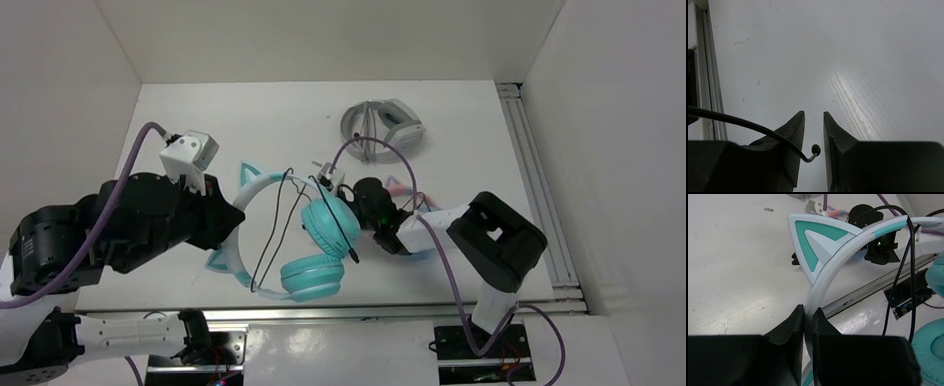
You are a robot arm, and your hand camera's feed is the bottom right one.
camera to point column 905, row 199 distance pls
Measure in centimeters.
71.6 cm.
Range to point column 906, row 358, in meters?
0.032 m.
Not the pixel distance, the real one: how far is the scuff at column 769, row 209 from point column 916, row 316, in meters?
0.683 m.
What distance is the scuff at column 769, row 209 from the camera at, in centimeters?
53.7 cm.
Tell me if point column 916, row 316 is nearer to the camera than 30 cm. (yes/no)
No.
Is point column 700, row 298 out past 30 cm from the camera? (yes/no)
Yes.
